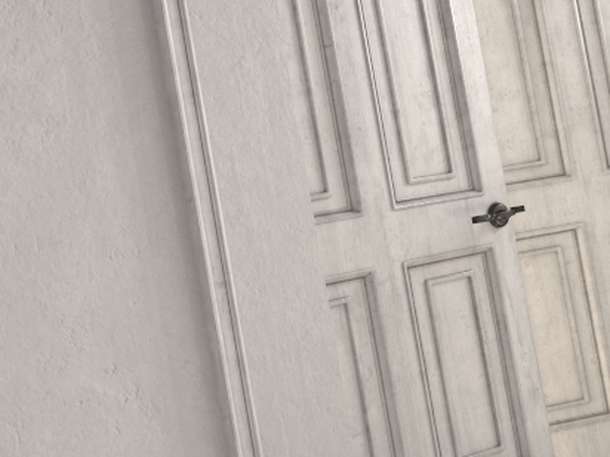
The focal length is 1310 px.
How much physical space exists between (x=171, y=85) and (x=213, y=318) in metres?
0.63

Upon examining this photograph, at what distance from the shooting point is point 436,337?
13.1 ft

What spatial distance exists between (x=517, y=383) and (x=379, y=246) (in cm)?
67

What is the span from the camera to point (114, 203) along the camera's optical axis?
337 centimetres

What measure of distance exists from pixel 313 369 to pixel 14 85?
1147 mm

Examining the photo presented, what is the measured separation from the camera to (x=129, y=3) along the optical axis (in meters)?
3.45

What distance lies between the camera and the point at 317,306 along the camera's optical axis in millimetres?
3714

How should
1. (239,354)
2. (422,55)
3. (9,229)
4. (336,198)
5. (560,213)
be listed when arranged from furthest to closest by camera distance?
(560,213) > (422,55) > (336,198) > (239,354) > (9,229)

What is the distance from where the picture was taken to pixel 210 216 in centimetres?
353

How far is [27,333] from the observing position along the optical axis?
320 cm

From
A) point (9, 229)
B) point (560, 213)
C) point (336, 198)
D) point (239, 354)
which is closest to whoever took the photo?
point (9, 229)

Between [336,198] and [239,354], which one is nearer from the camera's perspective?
[239,354]

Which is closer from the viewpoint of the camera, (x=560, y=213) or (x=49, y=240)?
(x=49, y=240)

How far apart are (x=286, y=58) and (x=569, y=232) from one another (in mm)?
1454

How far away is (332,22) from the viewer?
3.87m

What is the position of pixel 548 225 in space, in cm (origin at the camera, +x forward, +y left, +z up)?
(468, -86, 1)

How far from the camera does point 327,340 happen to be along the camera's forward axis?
372cm

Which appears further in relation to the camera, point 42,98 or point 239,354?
point 239,354

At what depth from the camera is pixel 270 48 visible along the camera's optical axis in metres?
3.70

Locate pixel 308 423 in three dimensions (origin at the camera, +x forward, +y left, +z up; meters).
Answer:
(3.66, -0.01, -0.54)

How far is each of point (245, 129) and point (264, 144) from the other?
0.24ft

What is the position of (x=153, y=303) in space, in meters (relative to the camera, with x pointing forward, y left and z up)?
(3.41, 0.39, -0.20)

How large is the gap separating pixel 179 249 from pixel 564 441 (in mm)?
1849
